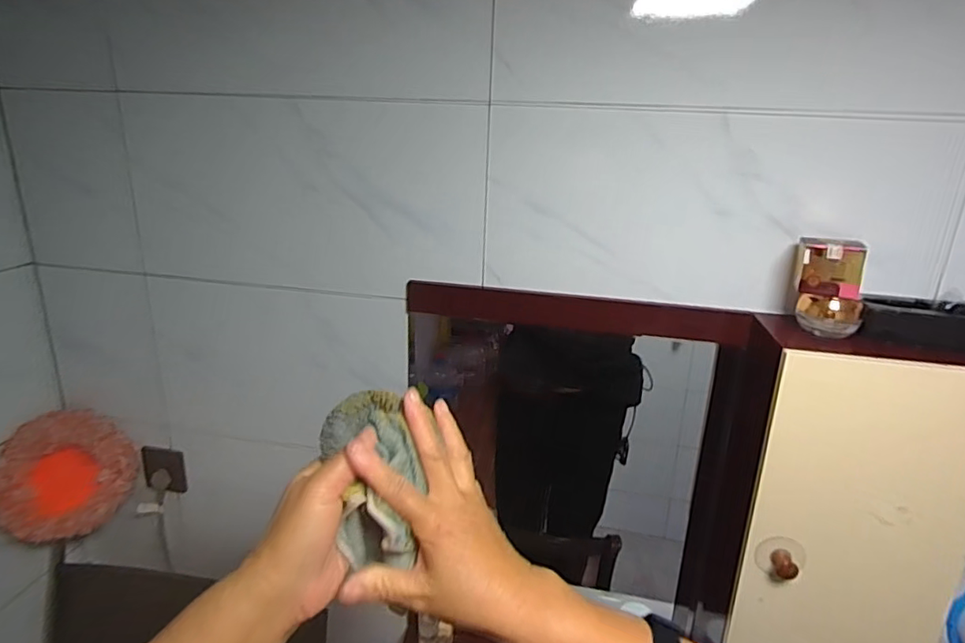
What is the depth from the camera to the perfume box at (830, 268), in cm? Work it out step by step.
Edge pixels: (794, 268), (864, 268)
Real size across the line of sight ~ 8.3 cm
Size in the image = 864 - 794 = 70 px
Focal length ~ 530 px
Distance = focal length * real size / size in the image = 530 * 8.3 / 70 = 62.8 cm
